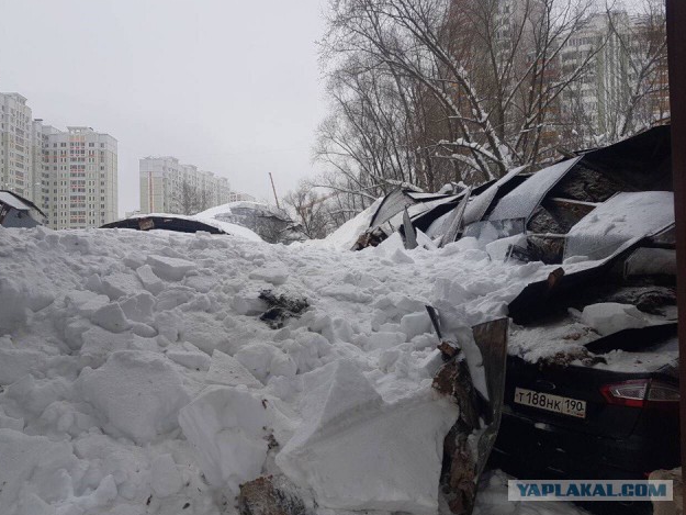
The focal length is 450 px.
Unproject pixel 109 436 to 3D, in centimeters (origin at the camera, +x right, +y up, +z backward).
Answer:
(-127, -97, -243)

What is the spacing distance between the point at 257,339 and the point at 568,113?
2468 cm

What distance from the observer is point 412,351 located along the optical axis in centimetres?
348

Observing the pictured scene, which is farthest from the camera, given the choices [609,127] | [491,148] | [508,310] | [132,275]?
[609,127]

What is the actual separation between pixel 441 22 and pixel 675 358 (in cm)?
1847

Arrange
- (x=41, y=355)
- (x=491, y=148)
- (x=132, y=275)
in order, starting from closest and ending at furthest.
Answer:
(x=41, y=355), (x=132, y=275), (x=491, y=148)

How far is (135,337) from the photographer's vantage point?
312 cm

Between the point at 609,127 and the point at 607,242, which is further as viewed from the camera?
the point at 609,127

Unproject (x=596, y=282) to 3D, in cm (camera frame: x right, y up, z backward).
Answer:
(183, -18, -322)

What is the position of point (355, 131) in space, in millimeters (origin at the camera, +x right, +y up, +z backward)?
(803, 8360, -29608)

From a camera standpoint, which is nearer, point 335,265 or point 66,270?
point 66,270

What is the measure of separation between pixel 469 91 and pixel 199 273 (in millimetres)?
15246

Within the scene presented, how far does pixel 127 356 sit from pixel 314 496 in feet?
4.71

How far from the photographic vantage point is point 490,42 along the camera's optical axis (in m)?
17.8

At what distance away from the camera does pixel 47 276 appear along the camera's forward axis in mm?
3692

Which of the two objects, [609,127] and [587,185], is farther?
[609,127]

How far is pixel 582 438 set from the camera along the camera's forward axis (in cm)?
240

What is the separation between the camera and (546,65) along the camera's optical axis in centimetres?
1796

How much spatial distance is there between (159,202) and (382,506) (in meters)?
41.4

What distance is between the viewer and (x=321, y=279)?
200 inches

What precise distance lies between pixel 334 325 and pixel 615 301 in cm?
209

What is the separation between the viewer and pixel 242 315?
3849mm

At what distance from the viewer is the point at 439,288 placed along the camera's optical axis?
14.5ft
